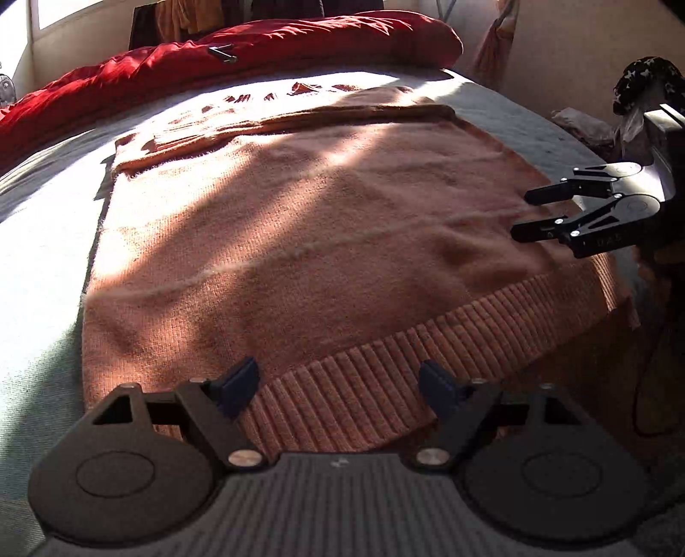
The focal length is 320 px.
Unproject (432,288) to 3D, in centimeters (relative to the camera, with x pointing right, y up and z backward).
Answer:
(5.8, 0.1, -19.4)

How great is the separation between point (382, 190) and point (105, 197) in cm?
29.4

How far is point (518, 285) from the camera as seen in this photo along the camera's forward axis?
19.9cm

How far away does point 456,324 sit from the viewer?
178 millimetres

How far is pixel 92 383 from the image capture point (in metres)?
0.129

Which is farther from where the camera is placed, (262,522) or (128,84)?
(128,84)

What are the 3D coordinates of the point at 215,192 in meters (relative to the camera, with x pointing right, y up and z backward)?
(-0.107, 0.084, -0.253)

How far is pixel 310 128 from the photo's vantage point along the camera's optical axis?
1.139 feet

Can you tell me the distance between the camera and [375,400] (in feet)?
0.483

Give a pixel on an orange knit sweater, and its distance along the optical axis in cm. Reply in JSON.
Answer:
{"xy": [321, 223], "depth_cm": 22.9}

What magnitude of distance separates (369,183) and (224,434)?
240mm

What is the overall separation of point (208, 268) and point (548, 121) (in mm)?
845

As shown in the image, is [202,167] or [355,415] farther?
[202,167]

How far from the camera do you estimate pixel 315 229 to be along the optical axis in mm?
223

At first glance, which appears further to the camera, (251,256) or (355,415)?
(251,256)

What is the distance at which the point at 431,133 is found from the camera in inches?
14.04

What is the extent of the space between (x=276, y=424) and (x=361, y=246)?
0.419ft

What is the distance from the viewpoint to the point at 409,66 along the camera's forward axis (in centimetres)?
81.0
